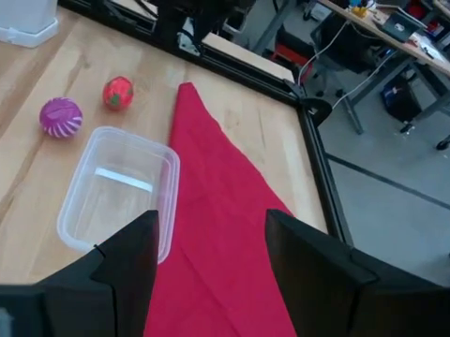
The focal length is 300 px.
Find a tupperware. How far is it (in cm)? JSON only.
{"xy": [119, 195], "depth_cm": 40.6}
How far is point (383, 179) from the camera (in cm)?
258.0
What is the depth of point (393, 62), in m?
2.718
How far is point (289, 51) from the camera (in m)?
2.639
